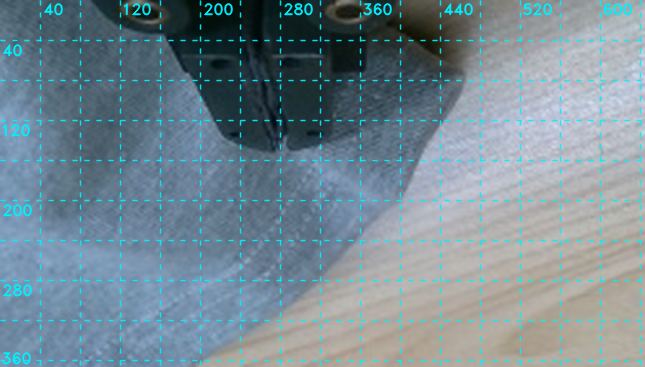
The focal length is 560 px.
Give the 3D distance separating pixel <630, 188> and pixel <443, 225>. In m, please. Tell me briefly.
The distance from pixel <630, 188> to pixel <443, 225> is 0.042 m.
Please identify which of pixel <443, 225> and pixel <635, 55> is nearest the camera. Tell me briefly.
Between pixel <443, 225> and pixel <635, 55>, the one that comes first in depth is pixel <635, 55>.
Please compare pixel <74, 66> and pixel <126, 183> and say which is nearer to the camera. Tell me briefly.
Of pixel <74, 66> and pixel <126, 183>, the shallower in depth is pixel <74, 66>.
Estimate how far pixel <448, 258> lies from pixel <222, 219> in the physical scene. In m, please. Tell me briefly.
The distance separating pixel <222, 219> and pixel <448, 258> is roughly 0.057 m.
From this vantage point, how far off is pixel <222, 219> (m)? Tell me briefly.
Along the camera's viewing axis, pixel <222, 219> is 0.128 m out.
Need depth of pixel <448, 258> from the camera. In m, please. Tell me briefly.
Measured from the camera, pixel <448, 258> is 0.142 m away.
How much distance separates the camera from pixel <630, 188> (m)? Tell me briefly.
Pixel <630, 188> appears at a camera distance of 0.119 m.
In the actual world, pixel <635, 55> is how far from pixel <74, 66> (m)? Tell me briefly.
The segment joining pixel <635, 55> and pixel <74, 66> has a length of 0.108 m.
